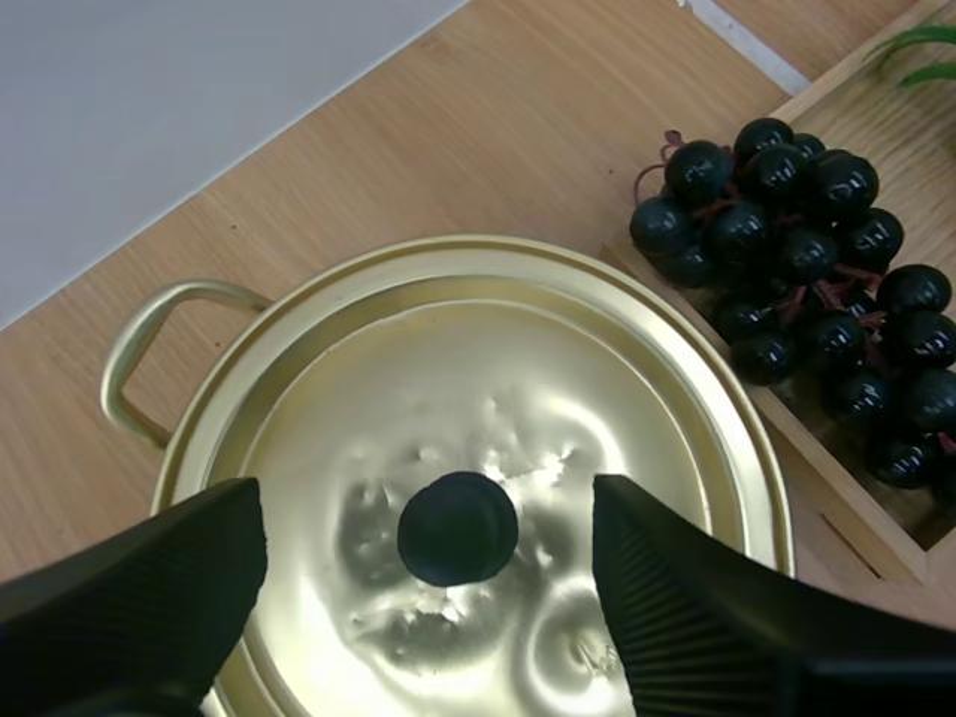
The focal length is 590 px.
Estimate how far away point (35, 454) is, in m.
0.24
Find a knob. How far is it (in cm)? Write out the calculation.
Position in the image: (456, 526)
Opposite edges: (447, 474), (466, 583)
Size in pixels = sqrt((466 - 447)^2 + (583 - 474)^2) = 111 px
Actual size: about 2.4 cm
Distance from the camera = focal length * actual size / size in pixels = 590 * 2.4 / 111 = 12.8 cm
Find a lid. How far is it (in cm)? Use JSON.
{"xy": [493, 390], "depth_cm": 16.4}
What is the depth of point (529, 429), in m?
0.16
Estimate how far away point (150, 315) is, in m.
0.16
